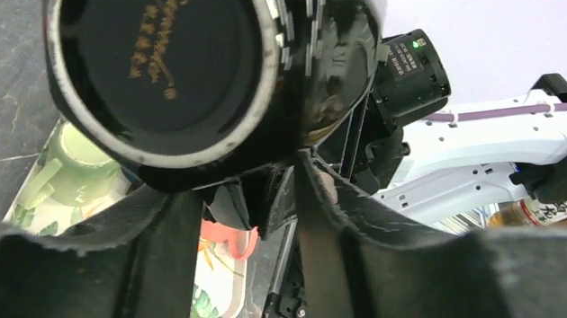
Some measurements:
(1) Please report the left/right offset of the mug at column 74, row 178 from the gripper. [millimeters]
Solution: 202 mm to the left or so.
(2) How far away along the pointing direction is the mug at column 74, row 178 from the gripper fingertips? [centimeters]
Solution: It's 13.6 cm.
